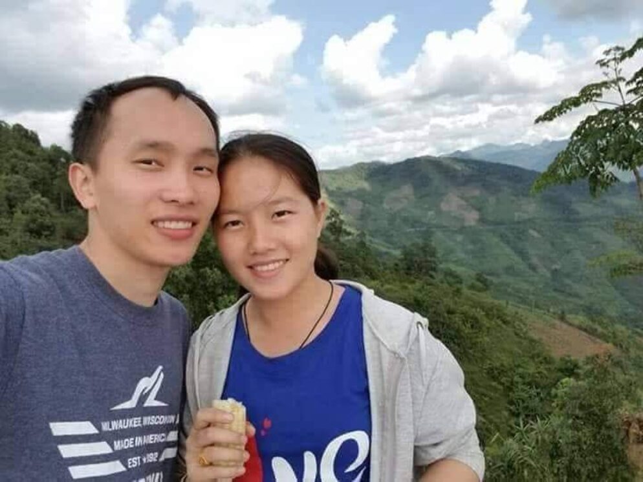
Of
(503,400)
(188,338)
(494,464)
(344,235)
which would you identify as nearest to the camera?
(188,338)

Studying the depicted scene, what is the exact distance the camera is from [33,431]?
129 cm

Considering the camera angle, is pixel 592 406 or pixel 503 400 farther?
pixel 503 400

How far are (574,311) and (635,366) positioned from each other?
6252 cm

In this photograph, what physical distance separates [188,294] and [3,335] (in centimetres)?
2106

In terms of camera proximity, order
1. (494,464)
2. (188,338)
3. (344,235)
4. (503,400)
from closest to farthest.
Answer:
(188,338) → (494,464) → (503,400) → (344,235)

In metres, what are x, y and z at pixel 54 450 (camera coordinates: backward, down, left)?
(-1.29, 0.44, 0.56)

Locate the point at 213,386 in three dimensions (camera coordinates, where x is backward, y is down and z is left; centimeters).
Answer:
(-160, 38, 28)

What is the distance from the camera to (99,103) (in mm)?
1596

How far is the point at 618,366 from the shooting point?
57.7 ft

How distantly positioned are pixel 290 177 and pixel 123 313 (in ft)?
1.78

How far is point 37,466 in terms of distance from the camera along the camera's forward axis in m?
1.28

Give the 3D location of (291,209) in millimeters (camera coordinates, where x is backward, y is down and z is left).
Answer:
(-1585, -83, 78)

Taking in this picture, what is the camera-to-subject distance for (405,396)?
4.75 ft

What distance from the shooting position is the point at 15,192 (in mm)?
35781

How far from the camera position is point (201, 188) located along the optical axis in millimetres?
1542

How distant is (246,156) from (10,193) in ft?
125

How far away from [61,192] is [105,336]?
40.2m

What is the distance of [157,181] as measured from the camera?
1.51 meters

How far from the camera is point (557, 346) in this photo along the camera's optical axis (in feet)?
164

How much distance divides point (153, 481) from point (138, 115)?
91cm

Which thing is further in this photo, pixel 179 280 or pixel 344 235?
pixel 344 235

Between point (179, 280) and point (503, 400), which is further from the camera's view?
point (503, 400)
